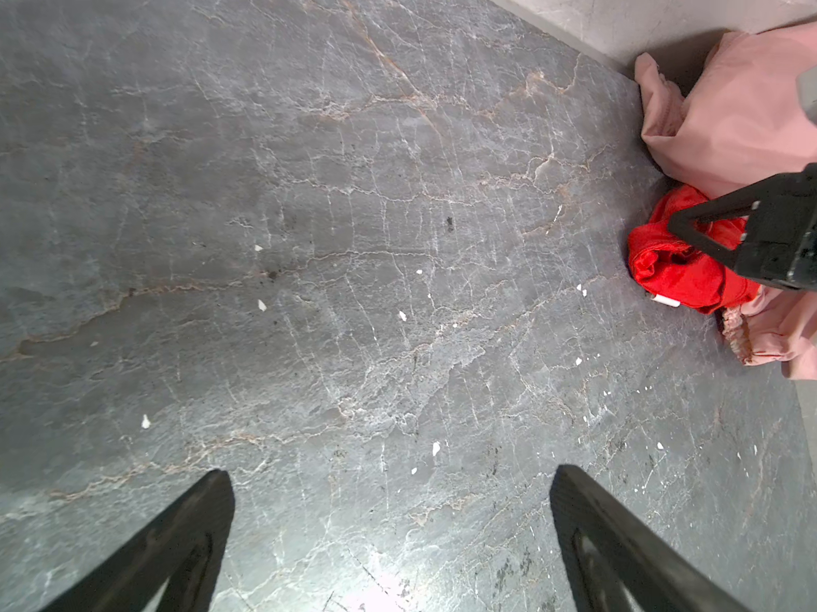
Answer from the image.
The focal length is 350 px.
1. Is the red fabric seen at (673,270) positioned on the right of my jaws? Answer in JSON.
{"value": true}
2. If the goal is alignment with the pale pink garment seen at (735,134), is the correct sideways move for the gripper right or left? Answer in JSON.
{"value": "right"}
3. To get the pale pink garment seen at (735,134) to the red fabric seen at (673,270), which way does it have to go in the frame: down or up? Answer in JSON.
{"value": "down"}
